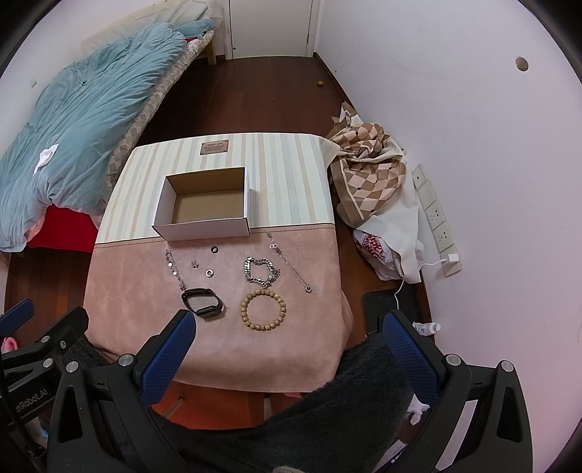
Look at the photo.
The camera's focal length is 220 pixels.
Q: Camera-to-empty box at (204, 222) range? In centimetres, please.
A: approx. 37.0 cm
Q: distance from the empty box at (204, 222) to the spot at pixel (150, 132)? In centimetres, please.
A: approx. 136.1 cm
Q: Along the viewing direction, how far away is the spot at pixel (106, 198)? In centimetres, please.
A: approx. 49.0 cm
